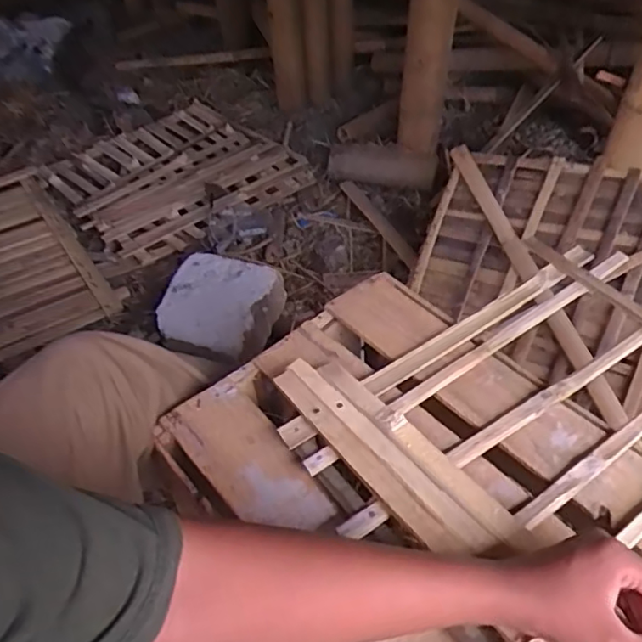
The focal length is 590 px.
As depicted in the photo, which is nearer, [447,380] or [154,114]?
[447,380]

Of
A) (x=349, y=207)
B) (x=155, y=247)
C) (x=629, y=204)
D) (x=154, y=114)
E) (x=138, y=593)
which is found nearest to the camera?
(x=138, y=593)

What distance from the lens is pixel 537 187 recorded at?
3.429ft

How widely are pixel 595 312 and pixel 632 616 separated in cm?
56.3

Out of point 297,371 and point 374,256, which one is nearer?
point 297,371

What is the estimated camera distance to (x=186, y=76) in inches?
66.71

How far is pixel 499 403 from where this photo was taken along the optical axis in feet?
2.091

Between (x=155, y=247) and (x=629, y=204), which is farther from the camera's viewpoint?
(x=155, y=247)

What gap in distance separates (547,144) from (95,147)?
1.161 metres

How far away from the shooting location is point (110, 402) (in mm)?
574

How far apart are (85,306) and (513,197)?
31.10 inches

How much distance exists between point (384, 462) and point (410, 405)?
0.080 meters

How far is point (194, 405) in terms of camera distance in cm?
64.3

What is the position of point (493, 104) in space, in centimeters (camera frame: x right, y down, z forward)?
(47.1, -59.0, 161.1)

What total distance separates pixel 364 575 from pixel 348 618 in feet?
0.094

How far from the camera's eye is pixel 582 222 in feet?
3.189

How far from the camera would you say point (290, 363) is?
0.675 meters

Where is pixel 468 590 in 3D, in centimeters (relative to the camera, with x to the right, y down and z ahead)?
(10.5, 19.2, 42.1)

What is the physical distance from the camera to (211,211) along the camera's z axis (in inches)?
50.09

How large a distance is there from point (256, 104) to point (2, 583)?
5.026ft

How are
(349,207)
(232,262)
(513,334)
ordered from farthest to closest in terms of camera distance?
(349,207), (232,262), (513,334)

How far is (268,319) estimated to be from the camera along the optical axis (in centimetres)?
107.5

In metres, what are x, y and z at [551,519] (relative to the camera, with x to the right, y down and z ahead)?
(0.212, 0.182, 0.543)
